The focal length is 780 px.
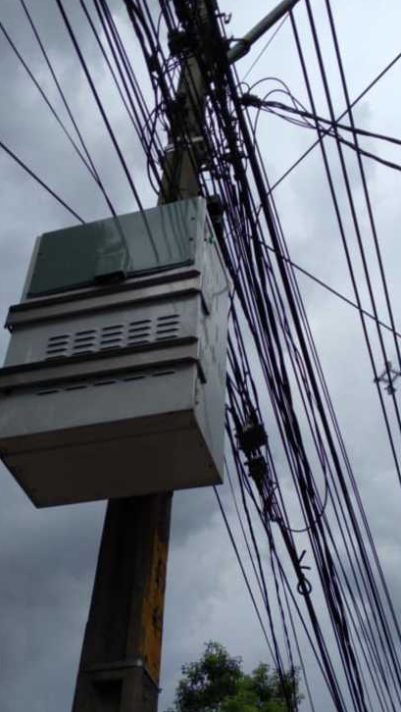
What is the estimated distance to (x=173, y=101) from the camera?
3450 mm

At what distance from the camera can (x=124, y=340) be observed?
7.00 feet

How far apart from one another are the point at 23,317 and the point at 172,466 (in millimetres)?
634

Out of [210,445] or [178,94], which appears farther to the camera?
[178,94]

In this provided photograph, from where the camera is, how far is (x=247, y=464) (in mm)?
4240

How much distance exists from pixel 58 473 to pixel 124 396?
33 centimetres

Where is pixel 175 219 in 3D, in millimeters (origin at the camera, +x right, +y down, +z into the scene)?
(-81, -427, 2488)

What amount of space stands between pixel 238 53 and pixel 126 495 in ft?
7.56

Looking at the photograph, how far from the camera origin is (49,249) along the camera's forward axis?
2.53 m

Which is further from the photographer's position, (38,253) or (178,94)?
(178,94)

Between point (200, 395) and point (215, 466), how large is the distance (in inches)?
8.9

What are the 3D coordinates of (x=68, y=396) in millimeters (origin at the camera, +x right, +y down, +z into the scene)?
(-351, 108, 2050)

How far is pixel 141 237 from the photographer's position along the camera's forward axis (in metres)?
2.43

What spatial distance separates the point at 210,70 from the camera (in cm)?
360

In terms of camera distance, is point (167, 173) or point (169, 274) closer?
point (169, 274)

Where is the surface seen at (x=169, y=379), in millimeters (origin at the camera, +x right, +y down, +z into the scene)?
(-81, 60, 2010)

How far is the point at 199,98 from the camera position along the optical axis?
363cm

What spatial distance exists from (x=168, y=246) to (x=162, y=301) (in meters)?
0.25

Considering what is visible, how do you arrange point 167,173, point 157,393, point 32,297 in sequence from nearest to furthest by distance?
1. point 157,393
2. point 32,297
3. point 167,173

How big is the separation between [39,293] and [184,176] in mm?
1288

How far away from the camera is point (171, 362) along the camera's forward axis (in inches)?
80.2

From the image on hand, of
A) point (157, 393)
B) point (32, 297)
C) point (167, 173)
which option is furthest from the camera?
point (167, 173)

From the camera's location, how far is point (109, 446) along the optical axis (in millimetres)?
2045
